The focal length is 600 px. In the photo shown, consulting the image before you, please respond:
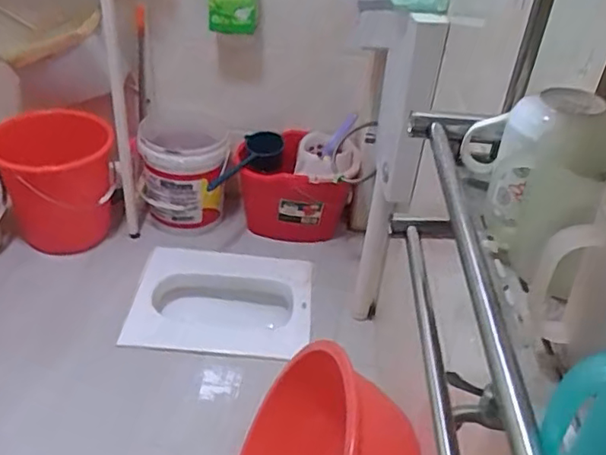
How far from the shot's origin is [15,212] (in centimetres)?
182.3

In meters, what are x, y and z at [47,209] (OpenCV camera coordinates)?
(-0.731, -0.051, 1.721)

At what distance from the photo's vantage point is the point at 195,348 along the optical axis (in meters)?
1.651

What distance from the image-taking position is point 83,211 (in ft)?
5.767

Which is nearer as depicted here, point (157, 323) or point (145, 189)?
point (157, 323)

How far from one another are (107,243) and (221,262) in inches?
16.13

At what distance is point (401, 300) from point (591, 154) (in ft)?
4.528

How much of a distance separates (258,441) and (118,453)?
30.23 inches

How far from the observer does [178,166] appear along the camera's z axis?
179.2 cm

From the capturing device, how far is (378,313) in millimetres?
1770

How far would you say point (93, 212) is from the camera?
1.788 meters

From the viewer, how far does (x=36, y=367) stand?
1.926 metres

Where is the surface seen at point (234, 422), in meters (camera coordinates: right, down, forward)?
(-0.200, 0.570, 1.754)

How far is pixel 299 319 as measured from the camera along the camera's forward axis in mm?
1786

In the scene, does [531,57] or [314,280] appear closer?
[531,57]

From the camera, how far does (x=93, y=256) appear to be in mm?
2013

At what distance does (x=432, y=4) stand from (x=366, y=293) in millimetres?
916

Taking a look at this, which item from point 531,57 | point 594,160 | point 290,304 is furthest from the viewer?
point 290,304

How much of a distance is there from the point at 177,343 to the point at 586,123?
1.425 metres

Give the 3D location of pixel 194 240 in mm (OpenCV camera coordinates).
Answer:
(-357, 41, 1975)

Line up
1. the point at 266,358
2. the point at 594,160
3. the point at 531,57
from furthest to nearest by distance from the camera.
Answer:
the point at 266,358 > the point at 531,57 > the point at 594,160

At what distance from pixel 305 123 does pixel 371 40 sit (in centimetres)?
78.3

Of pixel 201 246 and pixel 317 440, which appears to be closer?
pixel 317 440
